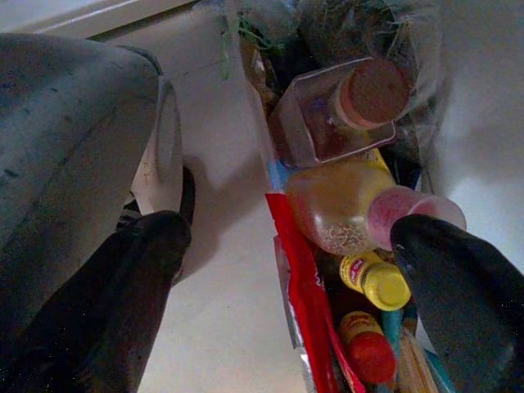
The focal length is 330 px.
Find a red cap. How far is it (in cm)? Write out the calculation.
Pixel: (370, 352)
Opposite edges: (350, 365), (392, 351)
Size in the image = sqrt((392 - 350)**2 + (365 - 351)**2) = 44 px
True size ~ 3.4 cm
Distance = focal length * true size / size in the image = 330 * 3.4 / 44 = 25.5 cm
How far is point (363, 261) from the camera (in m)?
0.270
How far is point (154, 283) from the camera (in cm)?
7.6
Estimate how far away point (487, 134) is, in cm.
22.4
